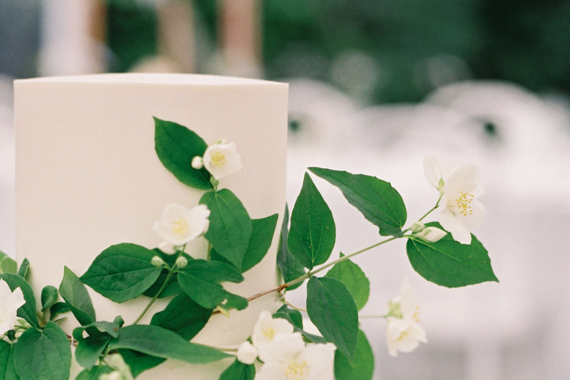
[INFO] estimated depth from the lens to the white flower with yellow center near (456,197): 908 mm.
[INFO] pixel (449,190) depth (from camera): 907 mm.
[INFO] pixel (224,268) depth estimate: 880 mm.
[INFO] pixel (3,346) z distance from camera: 895 mm.
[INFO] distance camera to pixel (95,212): 897 mm.
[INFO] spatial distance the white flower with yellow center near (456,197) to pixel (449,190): 5 mm.
